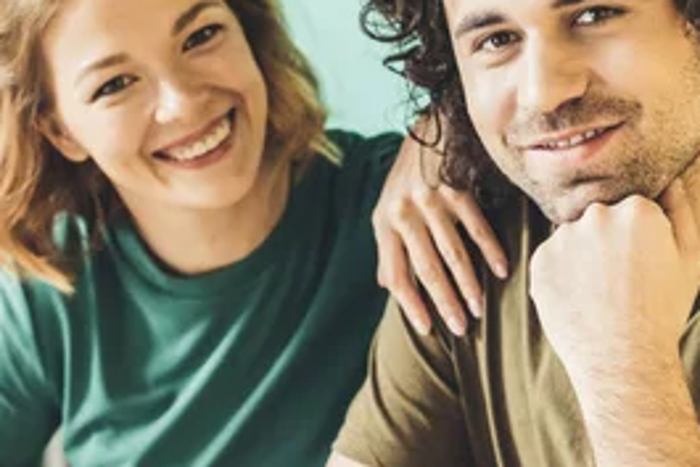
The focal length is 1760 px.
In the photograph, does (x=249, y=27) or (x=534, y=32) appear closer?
(x=534, y=32)

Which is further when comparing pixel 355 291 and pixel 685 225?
pixel 355 291

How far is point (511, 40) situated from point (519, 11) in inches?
1.5

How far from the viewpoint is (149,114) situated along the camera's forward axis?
71.8 inches

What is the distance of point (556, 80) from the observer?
1414 millimetres

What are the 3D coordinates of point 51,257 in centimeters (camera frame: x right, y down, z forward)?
(-33, 3, 192)

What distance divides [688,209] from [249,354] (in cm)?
59

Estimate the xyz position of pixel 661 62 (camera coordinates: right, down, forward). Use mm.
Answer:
(254, -140, 1442)

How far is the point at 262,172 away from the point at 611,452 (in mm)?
721

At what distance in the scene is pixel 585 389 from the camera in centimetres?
136

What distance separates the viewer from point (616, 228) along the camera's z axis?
141 centimetres

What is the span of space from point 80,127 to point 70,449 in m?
0.36

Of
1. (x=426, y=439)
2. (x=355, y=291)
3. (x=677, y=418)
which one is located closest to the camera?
(x=677, y=418)

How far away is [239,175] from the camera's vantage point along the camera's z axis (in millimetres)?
1832

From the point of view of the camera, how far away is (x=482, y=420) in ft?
5.18

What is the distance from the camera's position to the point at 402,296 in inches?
63.7

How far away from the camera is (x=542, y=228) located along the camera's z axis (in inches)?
62.9

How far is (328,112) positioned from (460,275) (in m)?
0.48

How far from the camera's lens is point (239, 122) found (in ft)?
6.12

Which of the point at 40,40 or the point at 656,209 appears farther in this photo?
the point at 40,40

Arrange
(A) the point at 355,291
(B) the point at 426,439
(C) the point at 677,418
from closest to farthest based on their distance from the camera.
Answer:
(C) the point at 677,418 < (B) the point at 426,439 < (A) the point at 355,291

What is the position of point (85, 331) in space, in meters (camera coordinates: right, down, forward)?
(-0.28, 0.11, 1.89)

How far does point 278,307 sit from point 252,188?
0.14 m
